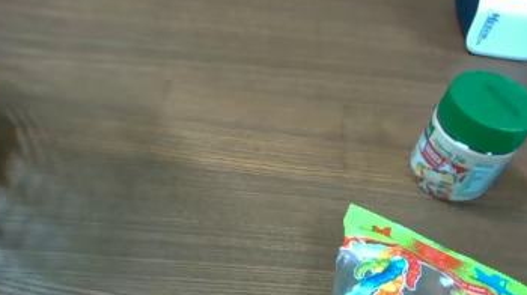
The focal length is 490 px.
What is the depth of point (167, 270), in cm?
33.5
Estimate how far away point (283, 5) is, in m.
0.55
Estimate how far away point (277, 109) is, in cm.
44.5
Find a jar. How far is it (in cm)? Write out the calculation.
Position in the image: (485, 116)
Edge pixels: (436, 196), (510, 78)
Span in pixels = sqrt((510 - 436)^2 + (196 - 78)^2) = 139 px
Actual span: about 10.2 cm
Distance = focal length * actual span / span in pixels = 490 * 10.2 / 139 = 36.0 cm
